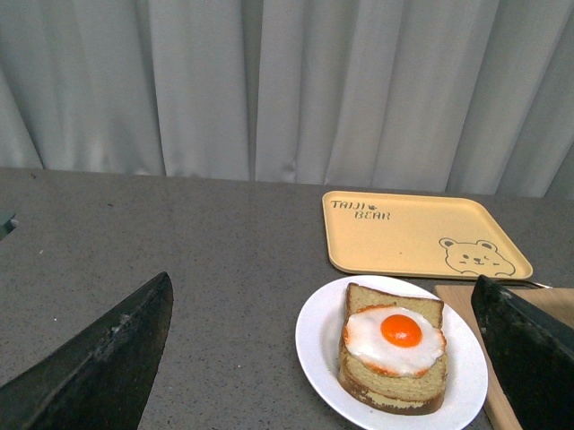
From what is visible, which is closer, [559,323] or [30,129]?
[559,323]

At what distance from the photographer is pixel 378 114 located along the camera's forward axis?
2.154 feet

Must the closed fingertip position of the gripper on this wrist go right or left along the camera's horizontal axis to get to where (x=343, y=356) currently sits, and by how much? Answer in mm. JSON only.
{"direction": "right", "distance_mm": 47}

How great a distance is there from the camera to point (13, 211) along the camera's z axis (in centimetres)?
61.4

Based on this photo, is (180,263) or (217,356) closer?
(217,356)

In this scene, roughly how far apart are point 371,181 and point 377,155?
0.059 meters

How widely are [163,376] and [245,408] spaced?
93mm

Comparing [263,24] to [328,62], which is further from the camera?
[328,62]

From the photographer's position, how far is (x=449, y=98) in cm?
64.4

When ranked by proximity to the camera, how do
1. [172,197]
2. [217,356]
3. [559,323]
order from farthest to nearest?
[172,197] > [217,356] > [559,323]

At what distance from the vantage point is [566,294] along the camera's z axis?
0.495 m

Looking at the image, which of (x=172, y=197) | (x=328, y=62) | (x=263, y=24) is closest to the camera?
(x=263, y=24)

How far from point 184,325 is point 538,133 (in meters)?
0.737

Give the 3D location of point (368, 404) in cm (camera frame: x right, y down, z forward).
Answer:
(7.6, 17.2, 33.1)

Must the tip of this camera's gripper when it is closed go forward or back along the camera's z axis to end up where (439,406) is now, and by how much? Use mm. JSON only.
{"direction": "forward", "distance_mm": 234}

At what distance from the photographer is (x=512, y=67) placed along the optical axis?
62.1 centimetres

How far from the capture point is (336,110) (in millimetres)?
662

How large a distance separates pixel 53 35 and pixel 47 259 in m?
0.391

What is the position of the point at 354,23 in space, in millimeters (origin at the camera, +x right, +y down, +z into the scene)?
(109, -316, 571)

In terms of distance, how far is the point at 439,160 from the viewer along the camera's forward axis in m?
0.719

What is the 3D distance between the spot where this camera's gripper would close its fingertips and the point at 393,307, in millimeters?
315

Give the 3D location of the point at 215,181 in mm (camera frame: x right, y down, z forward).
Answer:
(-147, -81, 742)

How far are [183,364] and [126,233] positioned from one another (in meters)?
0.279

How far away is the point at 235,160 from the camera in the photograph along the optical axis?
0.723 metres

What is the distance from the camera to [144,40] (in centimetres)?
61.2

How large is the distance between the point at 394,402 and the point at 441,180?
1.762ft

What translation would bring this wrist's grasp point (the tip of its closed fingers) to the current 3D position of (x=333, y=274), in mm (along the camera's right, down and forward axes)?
(57, 60, 417)
